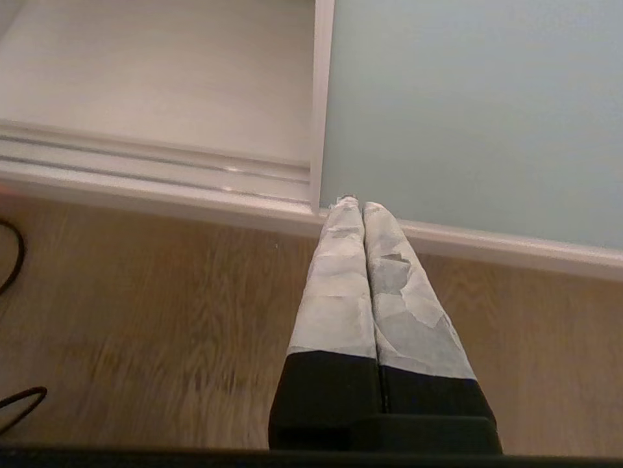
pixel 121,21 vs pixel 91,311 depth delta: 0.175 meters
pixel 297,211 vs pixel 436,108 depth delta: 0.251 meters
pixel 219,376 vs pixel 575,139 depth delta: 0.186 meters
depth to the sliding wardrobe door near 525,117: 0.457 meters
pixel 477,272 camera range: 0.750 meters
